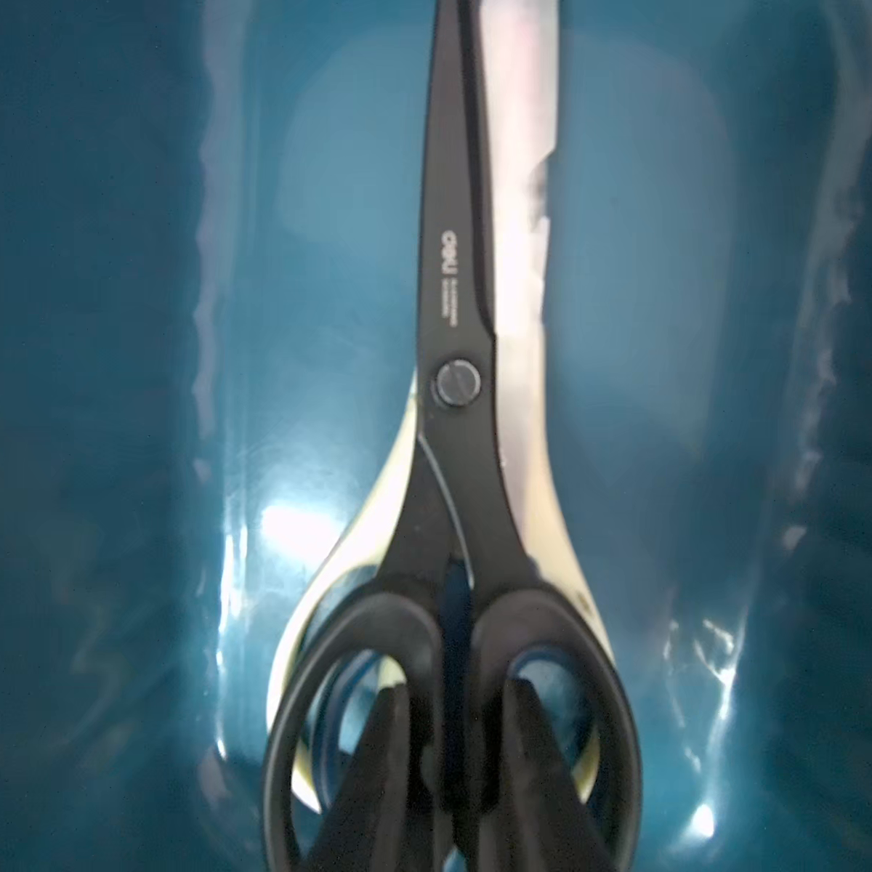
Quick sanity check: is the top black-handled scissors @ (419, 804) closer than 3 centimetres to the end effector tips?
yep

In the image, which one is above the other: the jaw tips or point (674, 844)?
the jaw tips

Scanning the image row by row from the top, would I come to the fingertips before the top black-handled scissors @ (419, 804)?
yep

